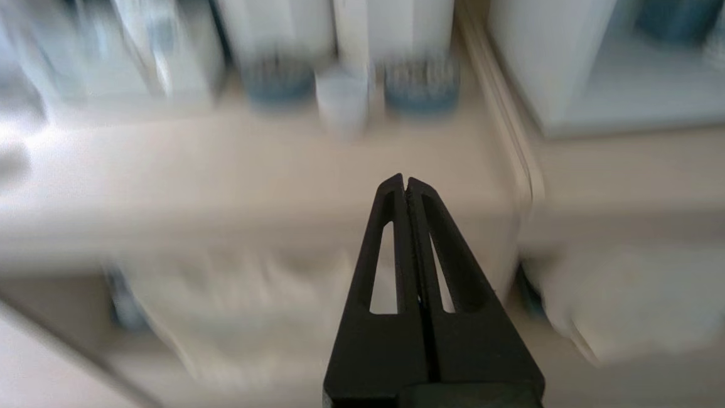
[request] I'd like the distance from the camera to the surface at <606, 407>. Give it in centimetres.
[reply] 109.6
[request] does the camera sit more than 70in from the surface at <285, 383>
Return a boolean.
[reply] false
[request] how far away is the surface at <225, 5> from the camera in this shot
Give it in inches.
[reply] 26.2
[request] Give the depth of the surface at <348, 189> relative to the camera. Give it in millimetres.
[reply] 531
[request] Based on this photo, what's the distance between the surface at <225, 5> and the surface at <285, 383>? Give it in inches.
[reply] 30.5
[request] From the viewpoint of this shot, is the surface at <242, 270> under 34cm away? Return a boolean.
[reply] false
